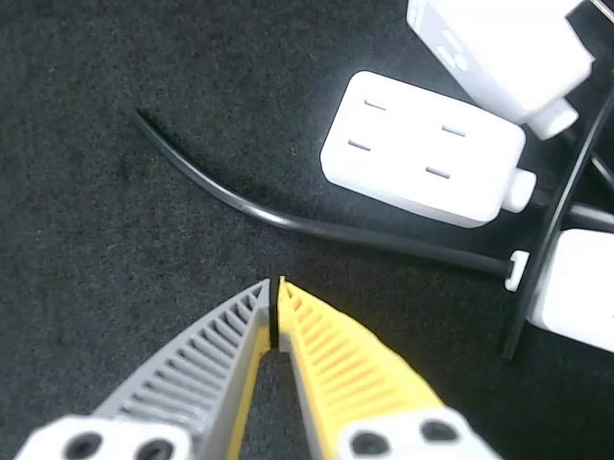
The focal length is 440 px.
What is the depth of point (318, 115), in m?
0.139
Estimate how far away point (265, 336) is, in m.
0.116
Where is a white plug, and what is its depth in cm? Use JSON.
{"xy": [514, 53], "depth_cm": 11.2}
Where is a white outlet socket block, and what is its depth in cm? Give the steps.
Location: (406, 146)
Edges: (333, 122), (533, 189)
Span in pixels = √((533 - 333)² + (189 - 122)²) = 211 px
True span ≈ 5.7 cm
Depth = focal length · true span / span in pixels = 440 · 5.7 / 211 = 11.9 cm
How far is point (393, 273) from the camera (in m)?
0.133
